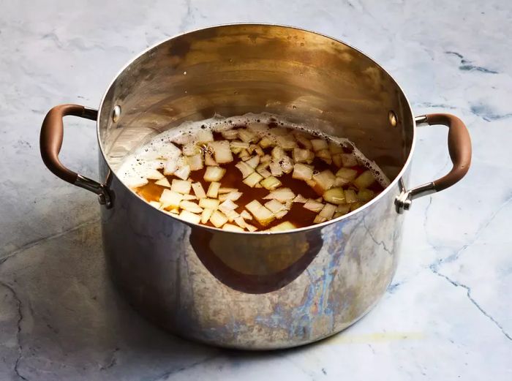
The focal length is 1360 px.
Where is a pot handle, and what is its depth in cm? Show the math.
Location: (55, 145)
Opposite edges: (51, 109), (107, 207)
Size in the image = sqrt((107 - 51)^2 + (207 - 109)^2) = 113 px
Actual size ≈ 8.8 cm
Depth = focal length * actual size / size in the image = 1360 * 8.8 / 113 = 105.9 cm
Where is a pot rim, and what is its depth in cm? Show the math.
Location: (262, 232)
Opposite edges: (98, 112), (412, 156)
Size in the image = sqrt((412 - 98)^2 + (156 - 112)^2) = 317 px
Actual size ≈ 23.8 cm
Depth = focal length * actual size / size in the image = 1360 * 23.8 / 317 = 102.1 cm
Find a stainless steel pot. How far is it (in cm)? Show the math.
Location: (254, 264)
Opposite edges: (55, 173), (467, 167)
Size in the image = sqrt((467 - 55)^2 + (173 - 167)^2) = 412 px
Actual size ≈ 32.6 cm
Depth = focal length * actual size / size in the image = 1360 * 32.6 / 412 = 107.6 cm
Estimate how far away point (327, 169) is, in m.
1.236
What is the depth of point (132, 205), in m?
1.021
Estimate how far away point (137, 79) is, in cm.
118.6
